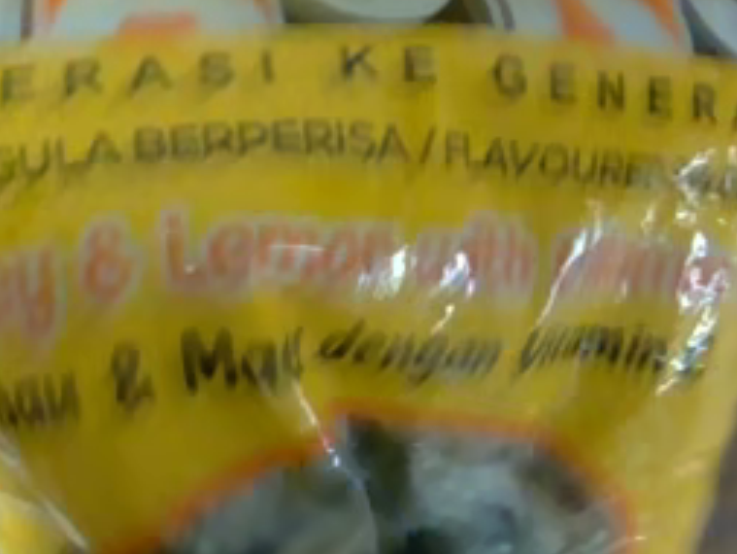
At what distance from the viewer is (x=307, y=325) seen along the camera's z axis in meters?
0.080

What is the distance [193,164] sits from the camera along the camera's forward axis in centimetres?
7.8

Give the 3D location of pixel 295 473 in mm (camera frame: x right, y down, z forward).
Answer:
(-6, 16, 79)

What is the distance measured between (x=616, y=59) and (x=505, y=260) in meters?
0.023

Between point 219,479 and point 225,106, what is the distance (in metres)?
0.031

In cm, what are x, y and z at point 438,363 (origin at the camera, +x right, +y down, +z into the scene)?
(0.6, 0.8, 8.4)

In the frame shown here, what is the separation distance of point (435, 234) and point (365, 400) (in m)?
0.016

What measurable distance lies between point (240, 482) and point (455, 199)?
30 millimetres

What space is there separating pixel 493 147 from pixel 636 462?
0.032 metres

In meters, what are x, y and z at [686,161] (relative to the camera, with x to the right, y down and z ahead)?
(0.029, -0.011, 0.092)

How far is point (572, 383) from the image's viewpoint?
89mm

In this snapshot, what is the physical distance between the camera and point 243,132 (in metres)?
0.080

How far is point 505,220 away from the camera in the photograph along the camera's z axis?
8.5 cm

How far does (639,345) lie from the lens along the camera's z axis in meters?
0.091

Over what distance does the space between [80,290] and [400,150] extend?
0.098 feet

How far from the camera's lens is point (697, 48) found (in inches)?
3.77

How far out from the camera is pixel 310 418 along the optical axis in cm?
8.0

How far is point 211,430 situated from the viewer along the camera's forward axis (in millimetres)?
77
